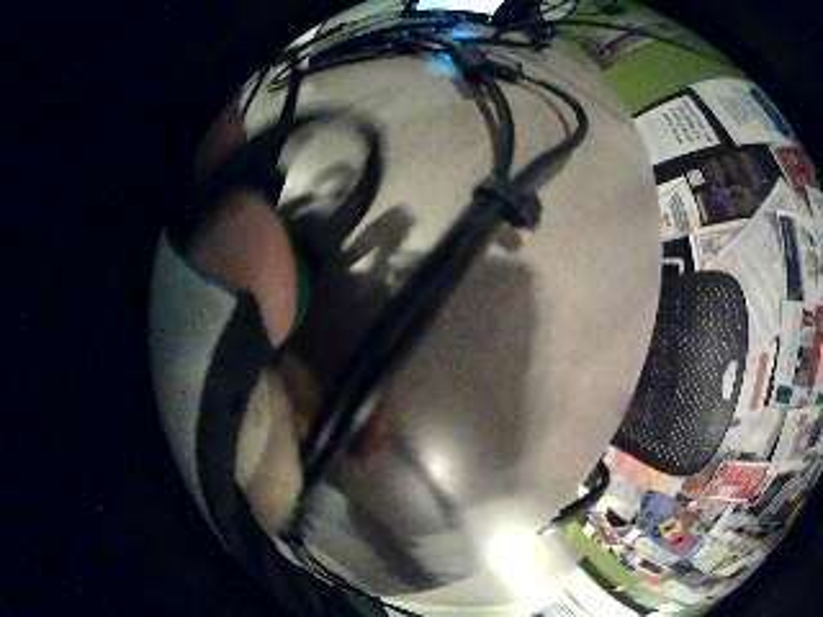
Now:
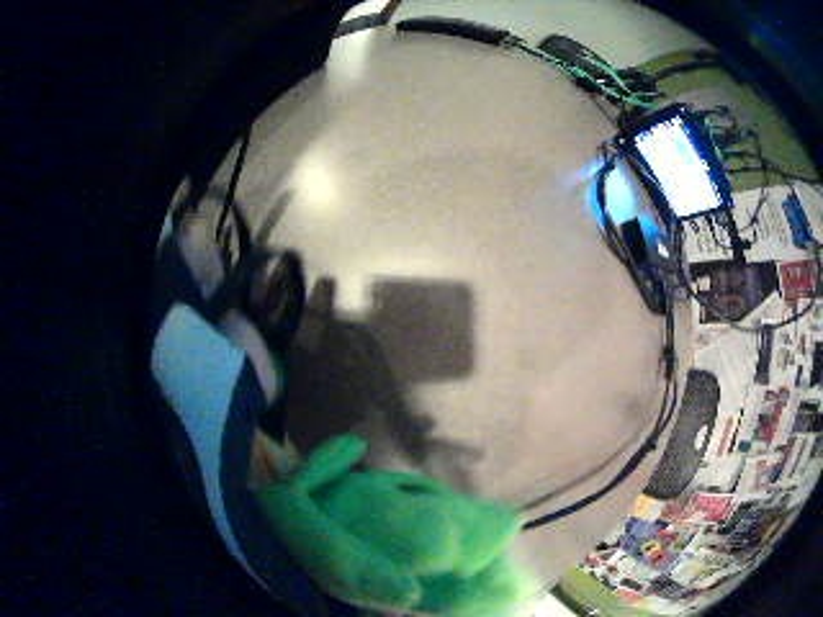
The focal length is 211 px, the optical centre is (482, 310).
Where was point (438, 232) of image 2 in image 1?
out of view
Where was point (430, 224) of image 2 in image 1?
out of view
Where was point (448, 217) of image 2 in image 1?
out of view
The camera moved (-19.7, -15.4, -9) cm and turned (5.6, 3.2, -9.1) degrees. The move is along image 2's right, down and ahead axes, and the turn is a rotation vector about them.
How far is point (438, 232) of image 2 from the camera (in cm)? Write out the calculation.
In image 1: out of view, so can't triangulate
Depth by eye ~ 9.0 cm
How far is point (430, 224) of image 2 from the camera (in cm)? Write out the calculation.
In image 1: out of view, so can't triangulate
Depth by eye ~ 8.9 cm
